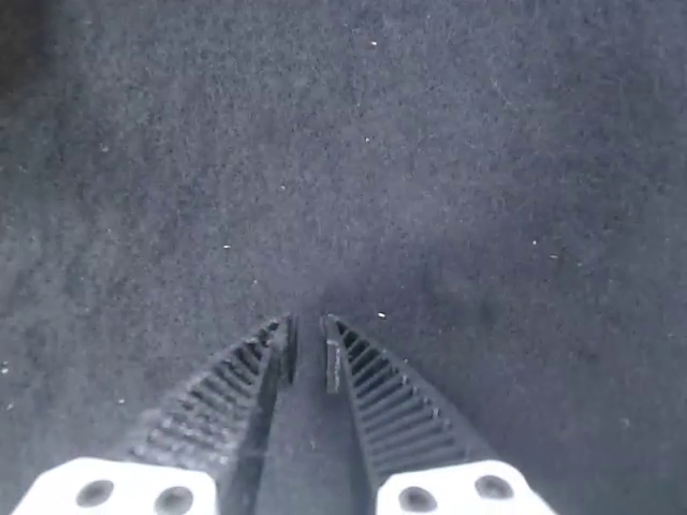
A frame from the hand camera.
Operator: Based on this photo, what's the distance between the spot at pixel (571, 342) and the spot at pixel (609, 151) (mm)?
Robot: Roughly 60 mm.
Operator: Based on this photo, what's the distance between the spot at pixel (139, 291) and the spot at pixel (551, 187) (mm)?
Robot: Roughly 125 mm.
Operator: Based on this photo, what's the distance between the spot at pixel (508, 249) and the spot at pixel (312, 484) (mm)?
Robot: Roughly 85 mm.
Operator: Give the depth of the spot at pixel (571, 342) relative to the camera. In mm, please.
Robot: Roughly 140 mm.
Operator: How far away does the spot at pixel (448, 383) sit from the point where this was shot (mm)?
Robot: Roughly 138 mm.
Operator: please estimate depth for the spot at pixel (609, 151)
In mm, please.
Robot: Roughly 149 mm.
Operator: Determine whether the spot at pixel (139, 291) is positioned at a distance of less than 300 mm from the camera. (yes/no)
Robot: Yes.
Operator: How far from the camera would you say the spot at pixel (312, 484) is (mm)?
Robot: Roughly 131 mm.
